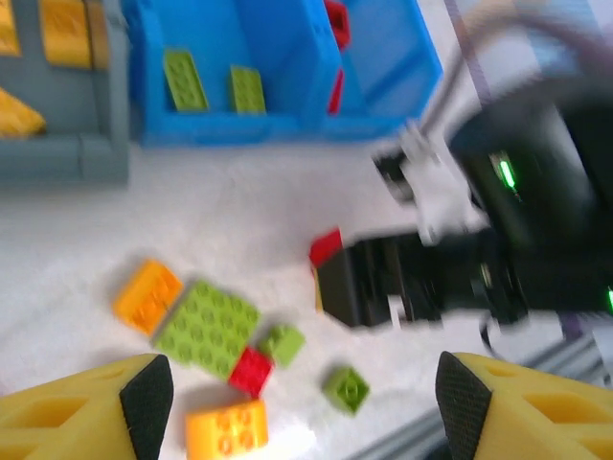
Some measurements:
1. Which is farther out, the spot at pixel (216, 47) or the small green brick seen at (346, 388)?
the spot at pixel (216, 47)
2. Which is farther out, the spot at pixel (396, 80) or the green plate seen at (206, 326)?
the spot at pixel (396, 80)
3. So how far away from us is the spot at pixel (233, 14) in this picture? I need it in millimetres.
425 mm
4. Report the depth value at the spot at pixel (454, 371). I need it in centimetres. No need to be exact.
8 cm
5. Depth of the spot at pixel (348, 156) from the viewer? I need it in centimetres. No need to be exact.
46 cm
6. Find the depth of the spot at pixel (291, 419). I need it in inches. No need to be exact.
13 in
